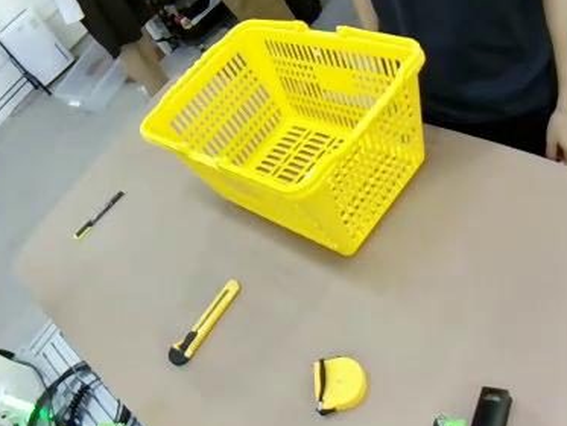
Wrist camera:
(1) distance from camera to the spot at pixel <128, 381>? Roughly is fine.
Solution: The camera is 30 in from the spot at pixel <128, 381>.
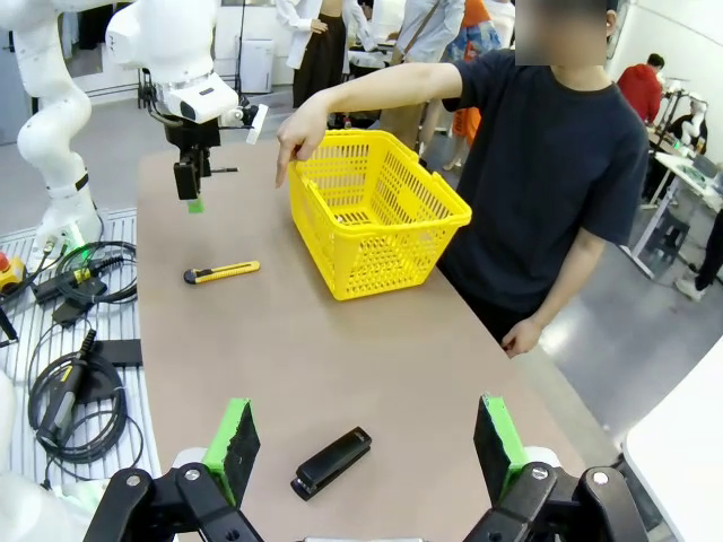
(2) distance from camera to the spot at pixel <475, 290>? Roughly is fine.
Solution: The camera is 37 in from the spot at pixel <475, 290>.
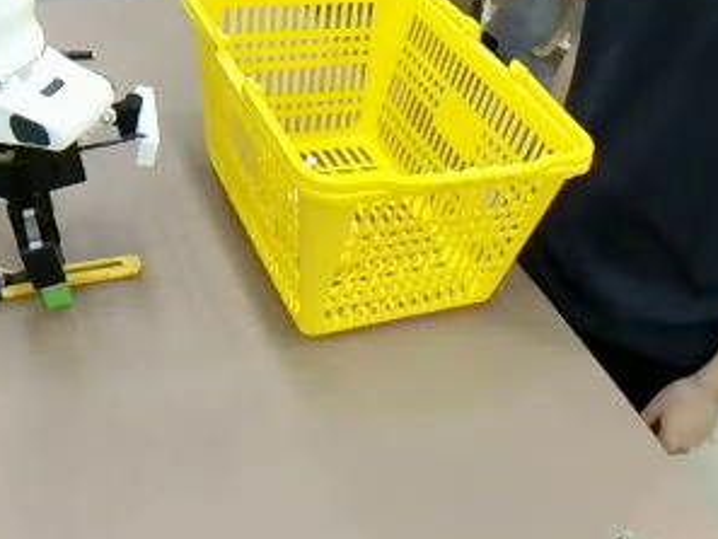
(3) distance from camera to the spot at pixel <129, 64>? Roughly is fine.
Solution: The camera is 41 in from the spot at pixel <129, 64>.
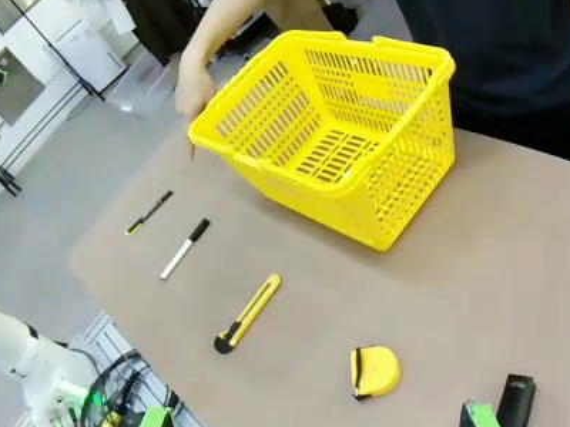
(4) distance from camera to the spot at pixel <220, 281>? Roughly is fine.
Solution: The camera is 33 in from the spot at pixel <220, 281>.
